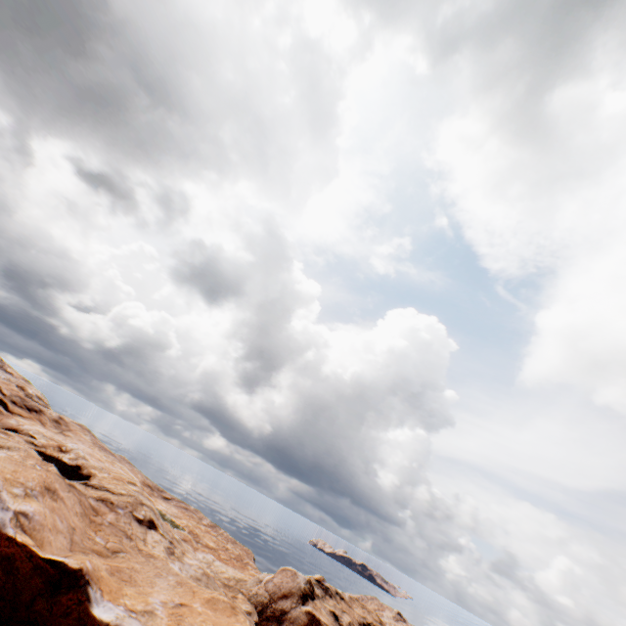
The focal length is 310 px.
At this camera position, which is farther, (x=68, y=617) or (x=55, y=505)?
(x=55, y=505)

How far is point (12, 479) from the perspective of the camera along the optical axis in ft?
69.3

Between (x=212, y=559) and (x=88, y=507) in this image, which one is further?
(x=212, y=559)

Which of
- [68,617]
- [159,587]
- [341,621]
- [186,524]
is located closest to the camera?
[68,617]

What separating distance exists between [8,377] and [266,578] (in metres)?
51.1

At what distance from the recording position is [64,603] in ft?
57.2

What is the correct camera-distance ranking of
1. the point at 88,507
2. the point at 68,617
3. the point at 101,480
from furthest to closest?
the point at 101,480
the point at 88,507
the point at 68,617

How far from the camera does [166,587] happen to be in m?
23.9

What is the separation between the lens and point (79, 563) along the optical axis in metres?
18.3

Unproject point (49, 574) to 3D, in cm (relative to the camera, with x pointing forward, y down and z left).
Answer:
(1786, 1493, 1504)

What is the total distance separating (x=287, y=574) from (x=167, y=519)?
19.2 m

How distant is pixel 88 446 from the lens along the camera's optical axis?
45.9 m

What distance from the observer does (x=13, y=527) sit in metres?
18.3

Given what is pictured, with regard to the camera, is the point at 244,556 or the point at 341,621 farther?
the point at 244,556

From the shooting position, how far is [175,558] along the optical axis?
2975 cm

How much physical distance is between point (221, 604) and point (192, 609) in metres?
3.75

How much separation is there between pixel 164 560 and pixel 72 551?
8.88m

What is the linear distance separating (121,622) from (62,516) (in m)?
9.98

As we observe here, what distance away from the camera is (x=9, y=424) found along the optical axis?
121 ft

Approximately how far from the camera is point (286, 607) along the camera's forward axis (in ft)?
112

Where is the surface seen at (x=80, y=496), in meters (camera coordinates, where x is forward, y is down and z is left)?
(26.58, 15.57, 19.73)

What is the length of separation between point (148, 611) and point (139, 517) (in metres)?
12.6

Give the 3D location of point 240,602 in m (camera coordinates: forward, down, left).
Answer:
(34.88, 32.20, 8.12)
